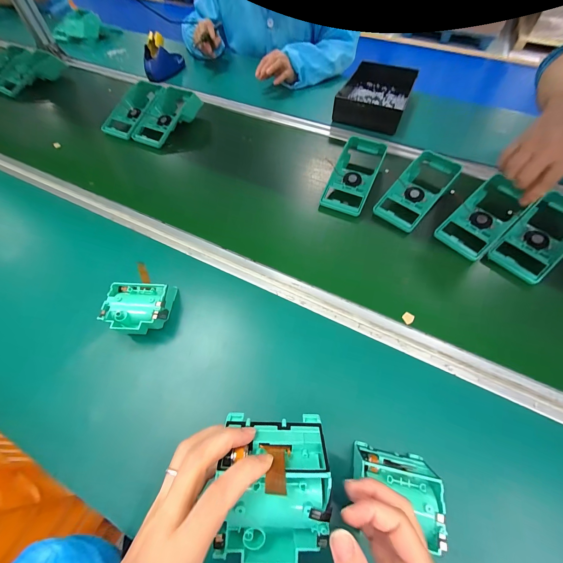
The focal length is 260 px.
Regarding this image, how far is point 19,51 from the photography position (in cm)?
76.4

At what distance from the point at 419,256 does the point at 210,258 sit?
22.89 inches

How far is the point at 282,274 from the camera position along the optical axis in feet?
1.379

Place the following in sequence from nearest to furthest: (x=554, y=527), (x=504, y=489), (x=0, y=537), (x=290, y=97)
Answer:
1. (x=0, y=537)
2. (x=554, y=527)
3. (x=504, y=489)
4. (x=290, y=97)

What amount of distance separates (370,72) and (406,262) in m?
0.549

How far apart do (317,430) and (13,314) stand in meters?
0.565

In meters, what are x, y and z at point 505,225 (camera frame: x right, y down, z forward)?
(0.376, -0.094, 0.444)

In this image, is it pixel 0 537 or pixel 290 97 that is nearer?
pixel 0 537

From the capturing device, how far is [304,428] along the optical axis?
0.648 ft

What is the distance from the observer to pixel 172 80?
80.6cm

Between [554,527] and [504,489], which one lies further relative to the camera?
[504,489]

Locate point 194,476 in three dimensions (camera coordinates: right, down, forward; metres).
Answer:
(-0.052, 0.117, 0.159)

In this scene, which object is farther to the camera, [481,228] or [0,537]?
[481,228]

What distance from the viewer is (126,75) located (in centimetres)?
83.7

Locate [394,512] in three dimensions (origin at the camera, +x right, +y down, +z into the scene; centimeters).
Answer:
(7.2, 14.6, 16.8)

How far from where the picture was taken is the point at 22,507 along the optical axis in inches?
11.28

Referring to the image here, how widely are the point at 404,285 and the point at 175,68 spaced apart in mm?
945

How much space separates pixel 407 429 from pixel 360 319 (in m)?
0.469

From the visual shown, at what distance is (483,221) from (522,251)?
7.5cm

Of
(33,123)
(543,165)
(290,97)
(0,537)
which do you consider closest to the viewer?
(0,537)

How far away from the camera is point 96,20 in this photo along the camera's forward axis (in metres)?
0.939

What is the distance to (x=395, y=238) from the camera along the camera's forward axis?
30.16 inches

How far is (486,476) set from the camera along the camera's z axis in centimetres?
53.6
